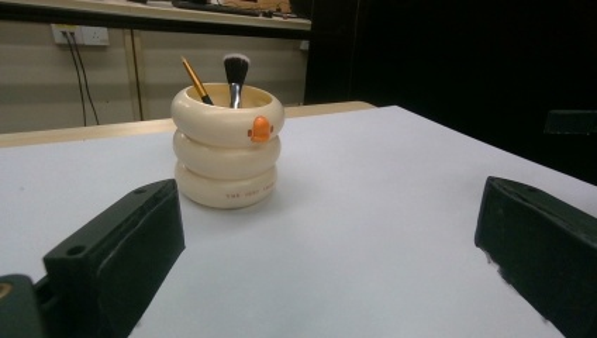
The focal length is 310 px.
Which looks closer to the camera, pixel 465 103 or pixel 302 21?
pixel 465 103

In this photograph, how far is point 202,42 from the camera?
4.745 feet

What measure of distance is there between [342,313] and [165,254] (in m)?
0.165

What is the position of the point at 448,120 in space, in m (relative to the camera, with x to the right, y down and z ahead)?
(0.587, -0.187, 1.179)

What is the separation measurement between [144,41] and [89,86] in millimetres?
291

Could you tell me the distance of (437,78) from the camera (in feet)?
3.891

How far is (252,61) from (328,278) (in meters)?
1.605

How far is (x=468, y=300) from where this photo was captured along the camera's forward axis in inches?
9.24

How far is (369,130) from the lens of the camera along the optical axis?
536mm

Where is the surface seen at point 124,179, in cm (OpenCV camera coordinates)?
(-17.6, 1.1, 30.8)

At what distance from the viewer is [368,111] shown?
629mm

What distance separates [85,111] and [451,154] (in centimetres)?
137.2

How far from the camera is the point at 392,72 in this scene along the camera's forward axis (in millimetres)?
1353

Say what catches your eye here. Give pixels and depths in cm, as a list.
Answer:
- makeup brush [235,75]: 30.0 cm

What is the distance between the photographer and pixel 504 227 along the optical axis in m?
0.079

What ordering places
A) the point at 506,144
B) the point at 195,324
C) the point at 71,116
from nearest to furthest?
the point at 195,324, the point at 506,144, the point at 71,116

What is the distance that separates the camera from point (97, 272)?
5.5 cm

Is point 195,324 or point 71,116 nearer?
point 195,324
